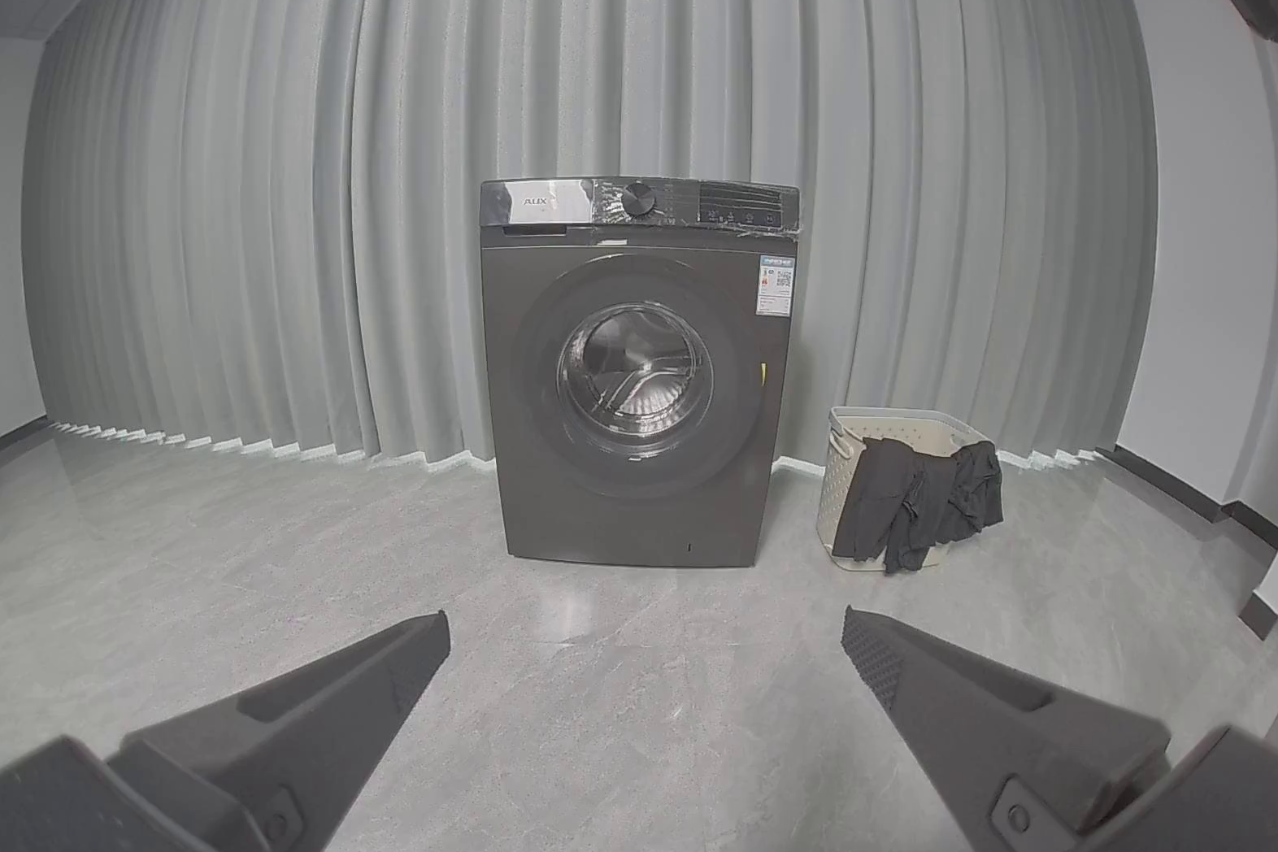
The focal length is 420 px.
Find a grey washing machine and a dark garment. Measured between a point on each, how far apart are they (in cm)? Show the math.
Grey washing machine: pixel (634, 300), depth ≈ 76.4 cm
Dark garment: pixel (910, 499), depth ≈ 77.9 cm
Offset across the image ≈ 69.7 cm
Depth offset = 77.9 - 76.4 = 1.5 cm
Straight-line distance = √(offset across the image² + depth offset²) = √(69.7² + 1.5²) = 69.7 cm
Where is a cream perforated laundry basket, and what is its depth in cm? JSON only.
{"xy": [927, 430], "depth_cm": 104.4}
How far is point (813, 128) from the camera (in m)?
1.13
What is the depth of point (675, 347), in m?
0.79
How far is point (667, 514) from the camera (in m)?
0.90
